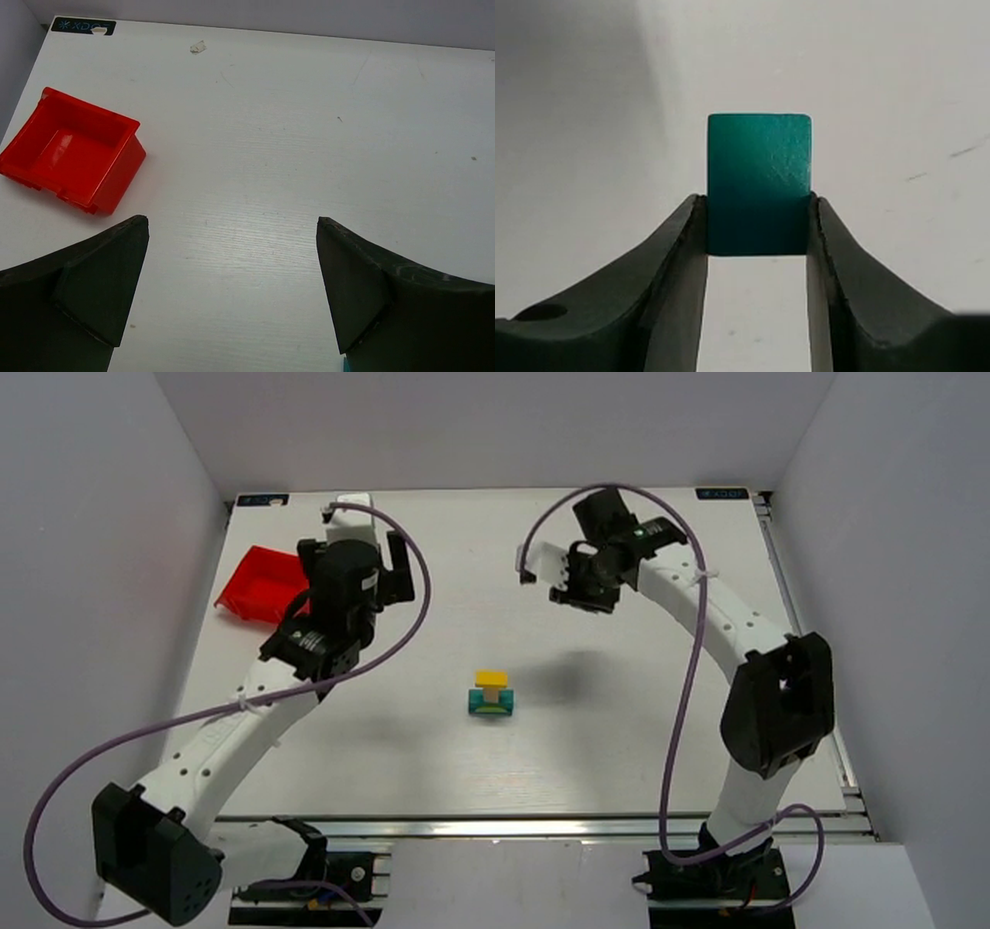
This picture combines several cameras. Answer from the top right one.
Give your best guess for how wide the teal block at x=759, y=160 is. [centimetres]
Roughly 2.6 cm
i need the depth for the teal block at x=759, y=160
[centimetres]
Roughly 14.4 cm
